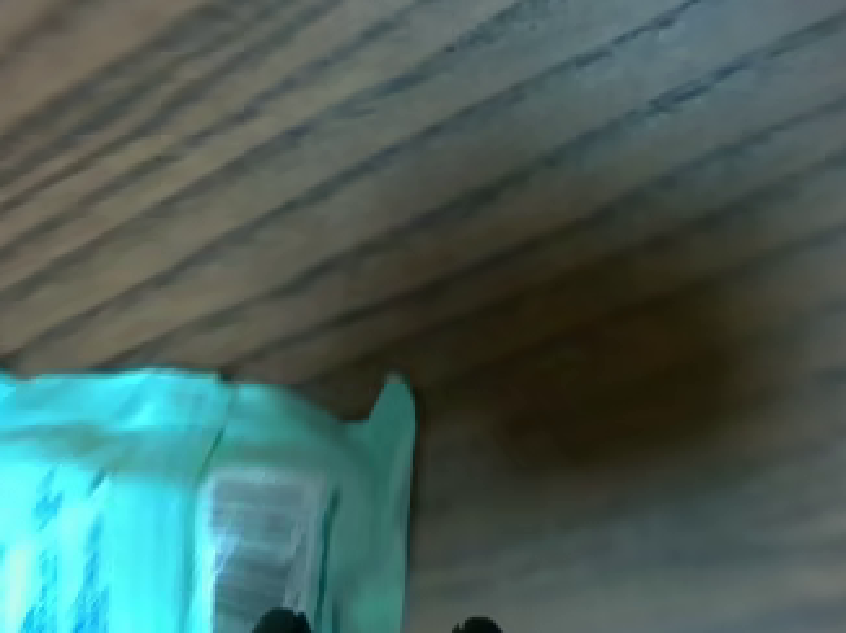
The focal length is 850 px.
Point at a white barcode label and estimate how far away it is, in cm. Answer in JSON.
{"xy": [263, 504], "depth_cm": 10.9}
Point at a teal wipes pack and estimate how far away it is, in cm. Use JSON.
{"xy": [146, 504], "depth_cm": 11.0}
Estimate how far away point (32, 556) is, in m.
0.113
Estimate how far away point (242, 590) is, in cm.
10.8
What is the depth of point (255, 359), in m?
0.129
